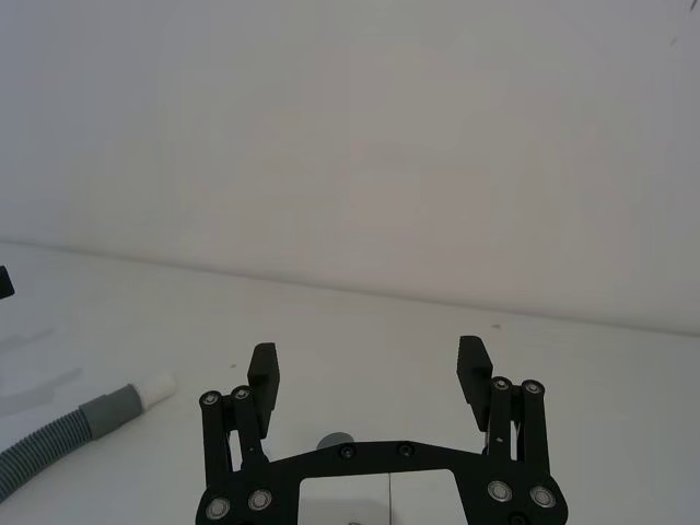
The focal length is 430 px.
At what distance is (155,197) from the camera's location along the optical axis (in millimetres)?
493

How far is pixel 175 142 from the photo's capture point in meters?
0.454

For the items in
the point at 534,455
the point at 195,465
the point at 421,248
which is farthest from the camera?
the point at 421,248

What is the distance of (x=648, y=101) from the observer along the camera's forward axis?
35.9 cm

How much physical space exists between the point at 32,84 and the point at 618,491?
0.643 m

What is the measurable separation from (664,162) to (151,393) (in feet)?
1.571

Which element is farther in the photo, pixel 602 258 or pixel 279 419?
pixel 602 258

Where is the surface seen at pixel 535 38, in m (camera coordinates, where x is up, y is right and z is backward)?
(0.184, 0.151, -0.350)

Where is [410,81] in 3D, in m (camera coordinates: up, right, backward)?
(0.162, 0.052, -0.383)

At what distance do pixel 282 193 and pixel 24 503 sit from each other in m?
0.326

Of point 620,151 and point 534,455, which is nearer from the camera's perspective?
point 534,455

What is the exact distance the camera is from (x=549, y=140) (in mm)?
389

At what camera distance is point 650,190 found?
394 millimetres

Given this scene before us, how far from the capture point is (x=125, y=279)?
0.485 metres

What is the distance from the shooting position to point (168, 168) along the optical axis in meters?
0.471

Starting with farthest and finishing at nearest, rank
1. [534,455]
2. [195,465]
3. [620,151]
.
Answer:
[620,151] > [195,465] > [534,455]

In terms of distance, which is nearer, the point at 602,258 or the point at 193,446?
the point at 193,446

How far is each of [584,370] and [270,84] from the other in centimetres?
39.2

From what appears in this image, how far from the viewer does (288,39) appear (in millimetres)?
385

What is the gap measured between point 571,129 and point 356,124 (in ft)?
0.640

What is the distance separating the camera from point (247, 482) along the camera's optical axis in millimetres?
107

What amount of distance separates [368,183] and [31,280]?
1.271ft

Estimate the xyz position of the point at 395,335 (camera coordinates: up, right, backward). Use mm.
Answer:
(-70, 42, -415)
